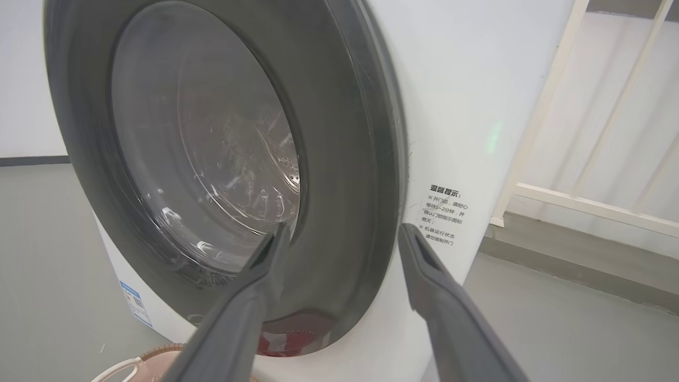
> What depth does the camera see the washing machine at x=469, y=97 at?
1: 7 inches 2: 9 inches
1
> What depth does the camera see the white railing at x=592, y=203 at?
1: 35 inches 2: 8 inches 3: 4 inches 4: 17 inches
1
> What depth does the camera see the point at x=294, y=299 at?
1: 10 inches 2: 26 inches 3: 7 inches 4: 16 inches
1
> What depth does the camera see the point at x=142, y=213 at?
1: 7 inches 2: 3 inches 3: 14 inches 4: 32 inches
3
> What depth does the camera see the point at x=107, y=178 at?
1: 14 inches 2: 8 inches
1
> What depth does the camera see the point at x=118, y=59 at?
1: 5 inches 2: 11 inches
2
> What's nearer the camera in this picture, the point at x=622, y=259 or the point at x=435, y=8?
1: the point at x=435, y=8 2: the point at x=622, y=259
1
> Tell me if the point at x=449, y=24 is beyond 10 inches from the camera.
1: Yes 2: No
2
